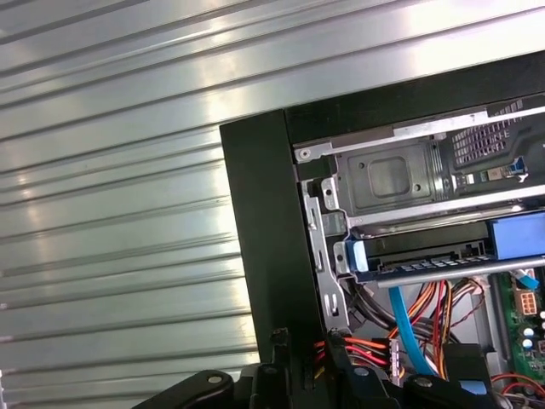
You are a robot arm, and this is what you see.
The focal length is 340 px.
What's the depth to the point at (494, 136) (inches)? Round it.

9 in

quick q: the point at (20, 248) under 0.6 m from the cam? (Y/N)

Y

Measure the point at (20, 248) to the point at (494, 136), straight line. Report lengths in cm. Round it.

49 cm

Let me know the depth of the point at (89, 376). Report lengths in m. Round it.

0.38 m

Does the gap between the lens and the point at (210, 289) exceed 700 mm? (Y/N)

N

